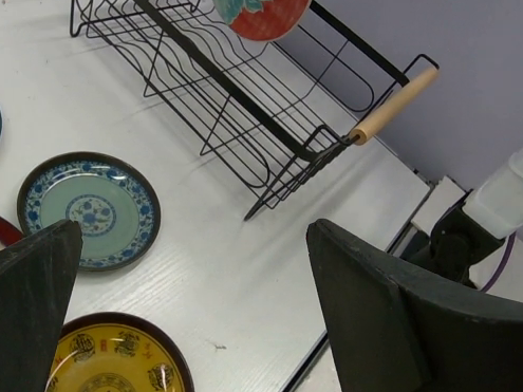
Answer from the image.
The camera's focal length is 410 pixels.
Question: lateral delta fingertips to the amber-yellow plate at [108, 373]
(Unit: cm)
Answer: Probably 8.5 cm left.

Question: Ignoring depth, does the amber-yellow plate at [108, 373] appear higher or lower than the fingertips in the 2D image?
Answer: In the 2D image, the amber-yellow plate at [108, 373] appears lower than the fingertips.

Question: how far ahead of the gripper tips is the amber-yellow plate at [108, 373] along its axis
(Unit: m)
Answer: About 0.014 m, forward only.

